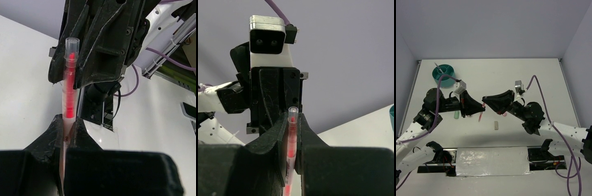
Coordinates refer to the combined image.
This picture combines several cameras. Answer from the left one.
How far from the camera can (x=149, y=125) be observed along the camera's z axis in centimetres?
68.4

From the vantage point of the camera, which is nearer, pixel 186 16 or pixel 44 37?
pixel 186 16

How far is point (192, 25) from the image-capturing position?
695 millimetres

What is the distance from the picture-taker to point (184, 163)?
649mm

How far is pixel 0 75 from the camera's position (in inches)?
19.92

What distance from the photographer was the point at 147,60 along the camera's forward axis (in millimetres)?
845

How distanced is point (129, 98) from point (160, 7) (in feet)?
1.361

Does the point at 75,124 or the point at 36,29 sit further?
the point at 36,29

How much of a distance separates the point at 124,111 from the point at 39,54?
1.193 feet

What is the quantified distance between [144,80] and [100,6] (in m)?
0.732

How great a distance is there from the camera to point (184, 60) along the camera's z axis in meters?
3.497

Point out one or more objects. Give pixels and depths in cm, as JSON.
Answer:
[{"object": "thin pink pen", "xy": [68, 87], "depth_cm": 11.9}]

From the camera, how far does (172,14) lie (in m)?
0.433

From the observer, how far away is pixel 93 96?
57.8 centimetres

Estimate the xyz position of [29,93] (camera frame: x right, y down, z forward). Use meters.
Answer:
(-0.201, -0.013, 0.518)

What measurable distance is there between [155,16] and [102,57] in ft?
0.777

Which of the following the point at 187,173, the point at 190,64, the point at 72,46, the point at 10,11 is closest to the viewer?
the point at 72,46

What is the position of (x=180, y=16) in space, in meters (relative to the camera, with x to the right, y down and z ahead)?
(0.189, -0.188, 0.443)
